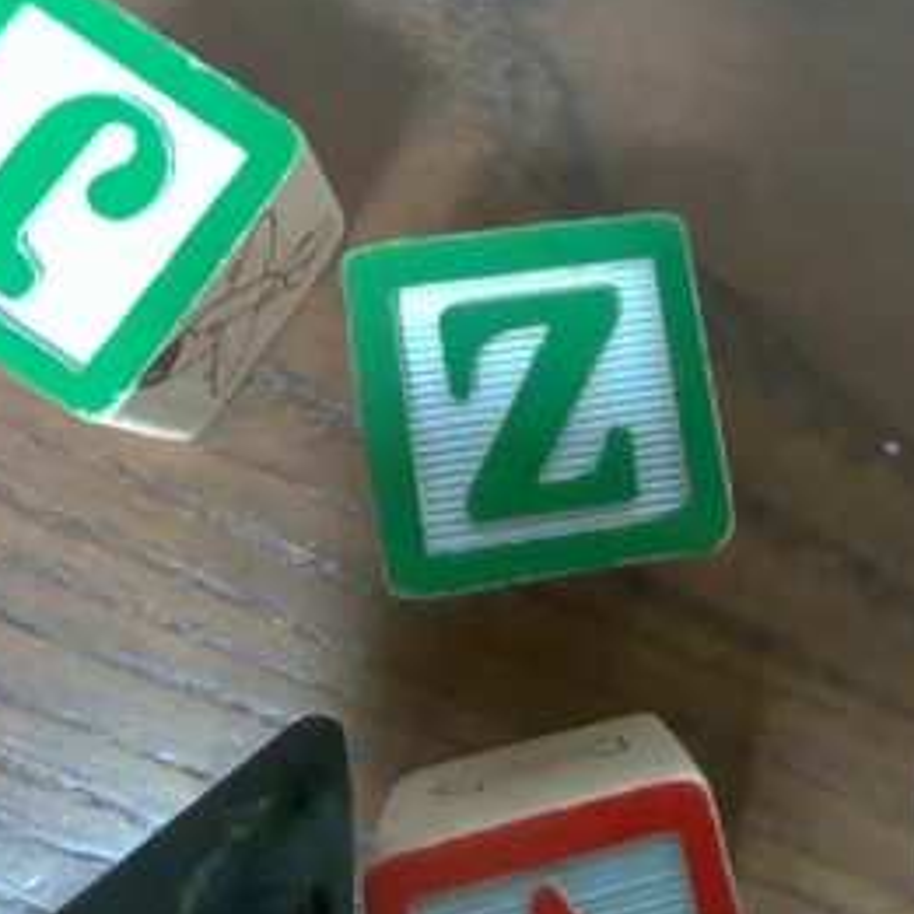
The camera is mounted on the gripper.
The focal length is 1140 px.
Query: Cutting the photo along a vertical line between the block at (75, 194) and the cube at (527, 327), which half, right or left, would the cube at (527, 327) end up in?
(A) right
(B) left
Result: A
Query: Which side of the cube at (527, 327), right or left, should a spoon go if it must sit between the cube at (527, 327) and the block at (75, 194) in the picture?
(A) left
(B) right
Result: A
